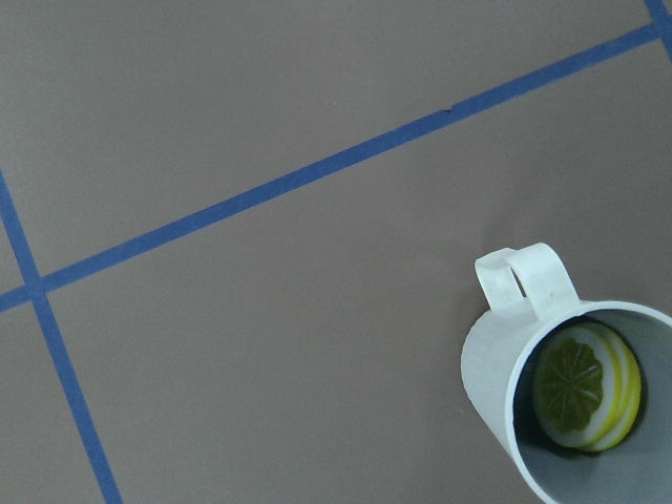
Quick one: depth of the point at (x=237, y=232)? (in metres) 0.289 metres
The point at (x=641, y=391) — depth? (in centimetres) 22.6 centimetres
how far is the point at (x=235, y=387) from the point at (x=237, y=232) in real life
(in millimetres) 91 millimetres
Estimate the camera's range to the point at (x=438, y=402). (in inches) 11.0 inches
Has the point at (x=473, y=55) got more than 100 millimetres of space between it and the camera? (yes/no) yes
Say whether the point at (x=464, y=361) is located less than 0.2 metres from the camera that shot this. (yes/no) no
